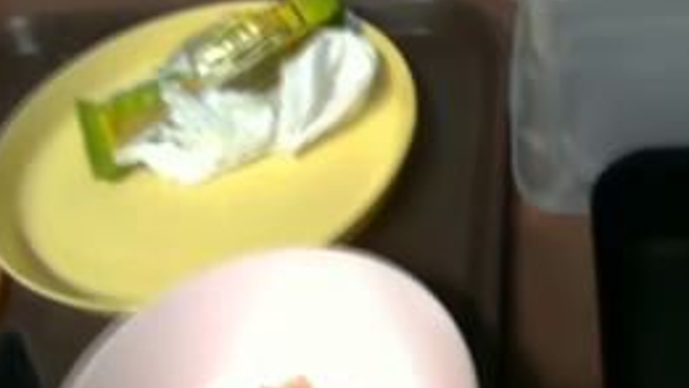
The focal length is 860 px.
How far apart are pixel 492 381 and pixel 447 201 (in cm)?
8.2

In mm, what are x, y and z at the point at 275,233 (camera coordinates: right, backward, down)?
(-26, -349, 15)

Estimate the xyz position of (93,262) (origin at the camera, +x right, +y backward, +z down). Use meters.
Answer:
(-0.098, -0.361, 0.026)

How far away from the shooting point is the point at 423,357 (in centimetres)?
27.2

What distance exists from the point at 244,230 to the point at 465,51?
14.1 cm

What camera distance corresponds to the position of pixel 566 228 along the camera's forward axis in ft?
1.069

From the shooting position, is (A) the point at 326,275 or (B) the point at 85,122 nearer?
(A) the point at 326,275

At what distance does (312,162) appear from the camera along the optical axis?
373mm

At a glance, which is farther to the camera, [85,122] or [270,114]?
[85,122]

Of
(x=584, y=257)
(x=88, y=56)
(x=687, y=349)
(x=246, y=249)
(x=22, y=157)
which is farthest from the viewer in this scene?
(x=88, y=56)

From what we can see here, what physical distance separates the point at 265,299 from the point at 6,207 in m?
0.147

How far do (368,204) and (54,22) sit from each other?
0.801ft

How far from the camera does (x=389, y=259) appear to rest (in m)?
0.334

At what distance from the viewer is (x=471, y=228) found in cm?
33.5

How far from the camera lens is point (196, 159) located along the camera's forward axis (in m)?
0.372

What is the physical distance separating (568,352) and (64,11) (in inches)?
14.15

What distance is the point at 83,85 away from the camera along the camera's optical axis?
42.3 cm

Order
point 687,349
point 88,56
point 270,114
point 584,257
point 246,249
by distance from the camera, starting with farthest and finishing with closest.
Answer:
point 88,56 > point 270,114 > point 246,249 > point 584,257 > point 687,349

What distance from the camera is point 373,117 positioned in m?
0.379

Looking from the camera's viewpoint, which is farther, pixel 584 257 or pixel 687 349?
pixel 584 257

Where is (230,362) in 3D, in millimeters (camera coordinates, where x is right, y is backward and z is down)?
(-37, -301, 55)

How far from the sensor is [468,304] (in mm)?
312

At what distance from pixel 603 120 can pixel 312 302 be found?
4.86 inches
